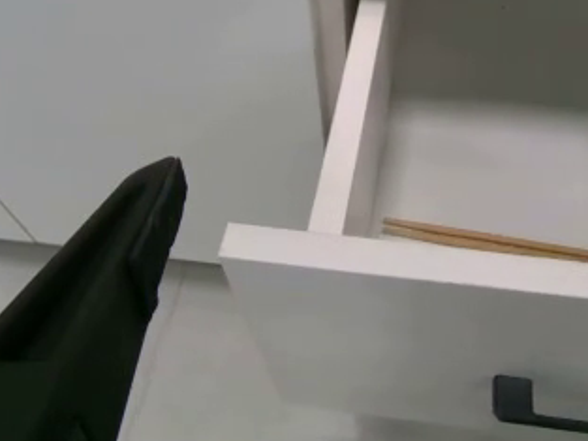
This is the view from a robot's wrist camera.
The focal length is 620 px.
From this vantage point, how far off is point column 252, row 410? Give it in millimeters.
Around 808 mm.
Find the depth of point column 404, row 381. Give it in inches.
Roughly 16.3 in.
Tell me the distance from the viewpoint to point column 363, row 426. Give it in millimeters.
I'd estimate 772 mm.
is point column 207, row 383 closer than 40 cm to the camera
no
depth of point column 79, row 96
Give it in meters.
Depth: 0.471 m.
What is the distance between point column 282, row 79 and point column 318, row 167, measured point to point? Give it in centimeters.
roughly 9.1 cm
